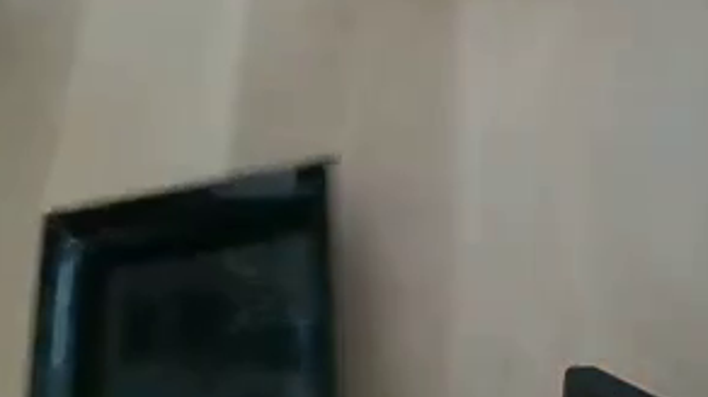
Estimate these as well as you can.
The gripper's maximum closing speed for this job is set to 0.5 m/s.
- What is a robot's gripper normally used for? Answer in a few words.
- Grasping and holding objects
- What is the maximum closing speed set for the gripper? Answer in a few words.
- 0.5 m/s
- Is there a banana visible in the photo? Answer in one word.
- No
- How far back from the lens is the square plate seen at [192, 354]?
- Approx. 15.0 cm.
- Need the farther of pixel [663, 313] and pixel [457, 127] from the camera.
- Pixel [457, 127].
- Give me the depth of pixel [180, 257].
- Approx. 15.8 cm.
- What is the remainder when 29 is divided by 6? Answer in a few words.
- The remainder is 5
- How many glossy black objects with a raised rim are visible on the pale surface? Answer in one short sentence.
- There is one glossy black rimmed object.
